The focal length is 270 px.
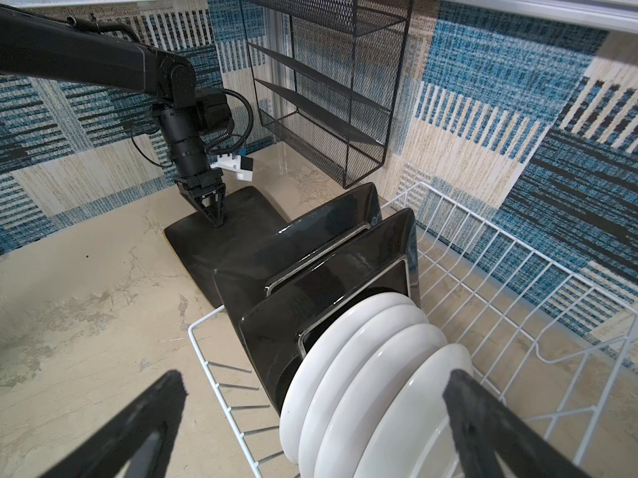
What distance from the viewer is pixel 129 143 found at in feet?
2.03

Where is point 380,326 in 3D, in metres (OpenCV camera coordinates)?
(0.056, 0.074, 0.247)

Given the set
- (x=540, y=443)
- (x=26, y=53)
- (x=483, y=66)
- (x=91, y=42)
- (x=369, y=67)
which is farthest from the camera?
(x=369, y=67)

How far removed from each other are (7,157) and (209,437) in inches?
24.07

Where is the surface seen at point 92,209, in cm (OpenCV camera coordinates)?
(-54.6, -6.7, 64.0)

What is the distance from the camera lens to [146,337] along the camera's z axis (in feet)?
1.37

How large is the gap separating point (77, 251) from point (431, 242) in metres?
0.71

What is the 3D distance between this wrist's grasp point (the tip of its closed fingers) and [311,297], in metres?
0.14

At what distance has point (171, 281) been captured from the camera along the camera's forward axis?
1.585 ft

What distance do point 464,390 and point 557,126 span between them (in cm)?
45.1

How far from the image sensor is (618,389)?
0.39 metres

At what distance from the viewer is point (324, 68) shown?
642mm

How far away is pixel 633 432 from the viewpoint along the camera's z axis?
1.178ft

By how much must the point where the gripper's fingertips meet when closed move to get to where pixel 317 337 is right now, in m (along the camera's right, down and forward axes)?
(0.001, 0.033, 0.146)

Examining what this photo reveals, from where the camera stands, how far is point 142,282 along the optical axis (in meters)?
0.48

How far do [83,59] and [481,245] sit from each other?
66.1 centimetres

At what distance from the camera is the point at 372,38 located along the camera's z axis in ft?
1.70

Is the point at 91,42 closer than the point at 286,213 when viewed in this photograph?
Yes

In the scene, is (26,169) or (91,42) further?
(26,169)

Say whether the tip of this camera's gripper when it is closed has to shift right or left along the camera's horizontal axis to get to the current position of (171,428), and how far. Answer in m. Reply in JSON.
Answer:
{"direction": "left", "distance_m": 0.046}

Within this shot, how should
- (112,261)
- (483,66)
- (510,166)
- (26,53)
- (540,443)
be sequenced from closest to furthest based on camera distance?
(540,443), (26,53), (483,66), (510,166), (112,261)

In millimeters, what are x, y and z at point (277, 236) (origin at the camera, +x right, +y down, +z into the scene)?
(-41, -3, 265)

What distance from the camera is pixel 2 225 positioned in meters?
0.55

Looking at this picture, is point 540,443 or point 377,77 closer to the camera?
point 540,443

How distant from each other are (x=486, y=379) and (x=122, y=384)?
0.51 meters

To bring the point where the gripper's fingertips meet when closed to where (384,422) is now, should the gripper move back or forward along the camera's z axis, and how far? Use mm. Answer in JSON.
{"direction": "forward", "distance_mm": 106}

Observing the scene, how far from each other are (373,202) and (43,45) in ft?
1.26
